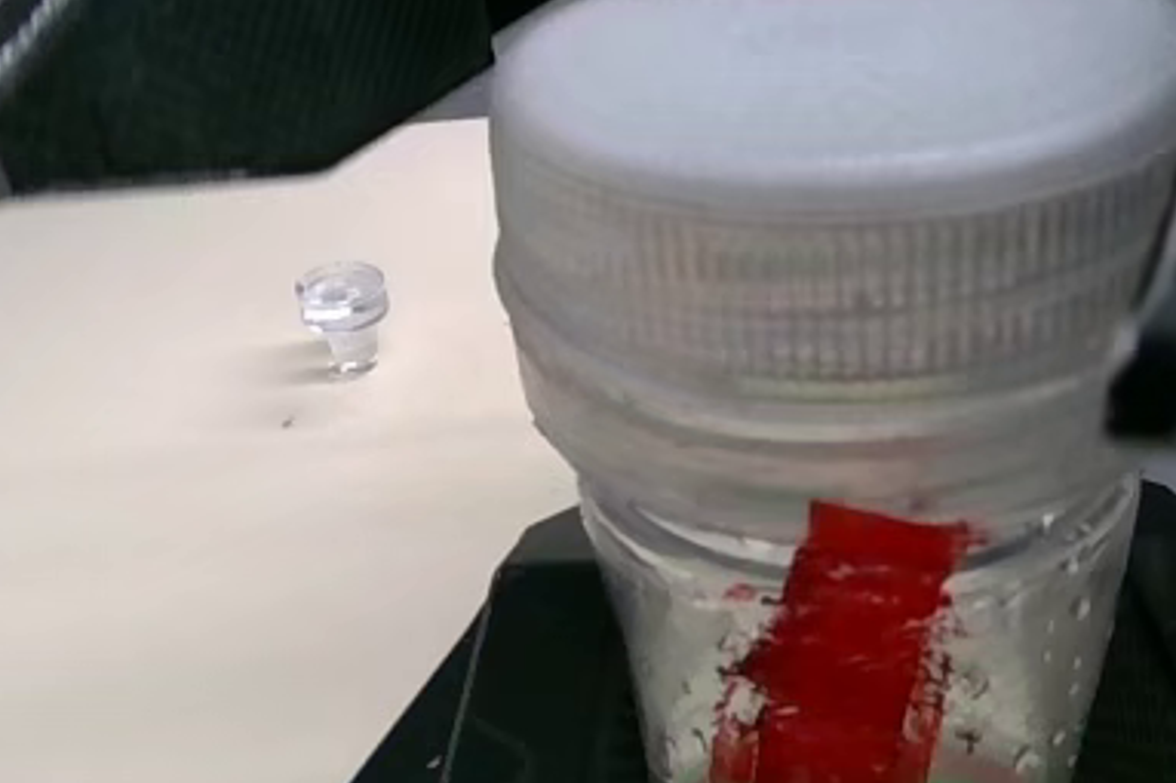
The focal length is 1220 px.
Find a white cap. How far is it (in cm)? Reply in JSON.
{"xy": [716, 216], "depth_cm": 5.2}
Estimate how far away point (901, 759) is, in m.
0.063
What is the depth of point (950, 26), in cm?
6.1
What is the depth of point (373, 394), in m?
0.385
